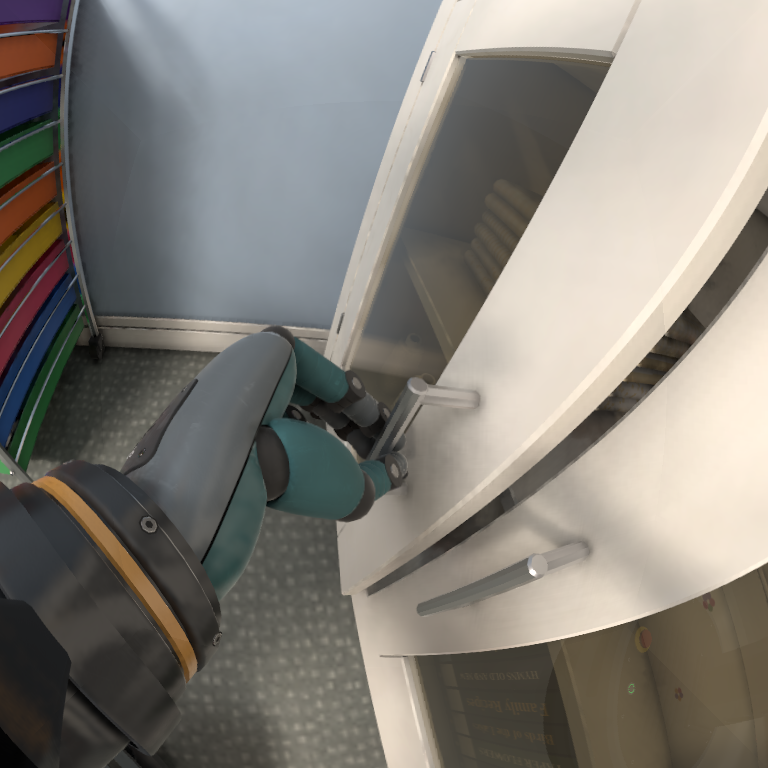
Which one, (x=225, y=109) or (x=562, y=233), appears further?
(x=225, y=109)

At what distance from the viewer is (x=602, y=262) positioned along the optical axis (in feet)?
0.32

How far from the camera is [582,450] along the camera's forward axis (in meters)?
0.26

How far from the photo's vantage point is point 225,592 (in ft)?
0.24

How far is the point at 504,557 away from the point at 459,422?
0.259 feet

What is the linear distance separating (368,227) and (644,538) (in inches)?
17.61

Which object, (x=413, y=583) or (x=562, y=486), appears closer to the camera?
(x=562, y=486)

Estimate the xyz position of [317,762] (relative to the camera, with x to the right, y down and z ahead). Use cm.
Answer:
(-10.1, 57.3, 32.0)

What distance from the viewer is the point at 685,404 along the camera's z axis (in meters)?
0.09

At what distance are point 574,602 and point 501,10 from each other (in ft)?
1.17

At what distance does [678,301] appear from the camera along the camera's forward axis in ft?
0.26

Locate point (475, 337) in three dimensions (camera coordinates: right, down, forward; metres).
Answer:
(0.045, -0.023, 0.171)

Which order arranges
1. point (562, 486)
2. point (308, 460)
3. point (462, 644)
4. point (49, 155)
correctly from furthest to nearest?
point (49, 155) → point (462, 644) → point (562, 486) → point (308, 460)

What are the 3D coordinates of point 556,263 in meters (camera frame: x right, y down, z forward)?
(0.064, -0.045, 0.118)

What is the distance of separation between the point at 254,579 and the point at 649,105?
0.67 m

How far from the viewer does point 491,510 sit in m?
0.51

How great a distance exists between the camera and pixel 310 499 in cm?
10.2

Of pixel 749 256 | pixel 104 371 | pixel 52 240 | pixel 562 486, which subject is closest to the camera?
pixel 562 486

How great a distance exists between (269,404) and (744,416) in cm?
14.6

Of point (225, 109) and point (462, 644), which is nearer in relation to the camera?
point (462, 644)

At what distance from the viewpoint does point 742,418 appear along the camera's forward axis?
0.228 feet

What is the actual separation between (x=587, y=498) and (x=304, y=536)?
1.822ft

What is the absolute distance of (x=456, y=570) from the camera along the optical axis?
212 mm
